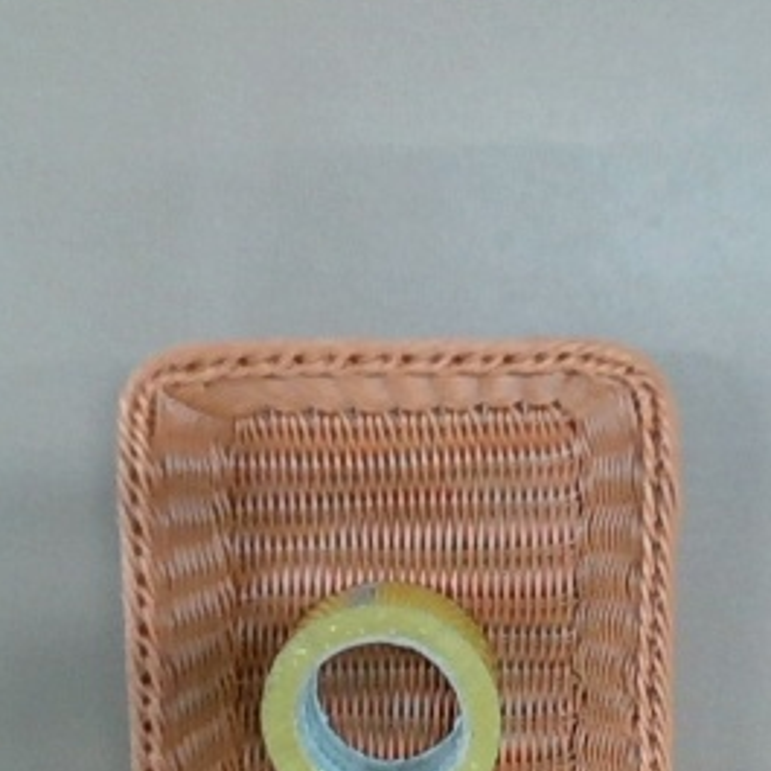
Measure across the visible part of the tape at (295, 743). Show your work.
Physical size ~ 10.8 cm
Edges: (262, 737), (495, 687)
Size in pixels = sqrt((495 - 262)**2 + (737 - 687)**2) = 238 px
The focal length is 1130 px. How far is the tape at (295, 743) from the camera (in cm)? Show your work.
Distance = focal length * physical size / size in pixels = 1130 * 10.8 / 238 = 51.3 cm
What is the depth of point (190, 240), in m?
0.535
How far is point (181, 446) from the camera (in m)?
0.514
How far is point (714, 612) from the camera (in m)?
0.560
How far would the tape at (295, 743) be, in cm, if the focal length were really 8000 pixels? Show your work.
Distance = focal length * physical size / size in pixels = 8000 * 10.8 / 238 = 363.0 cm
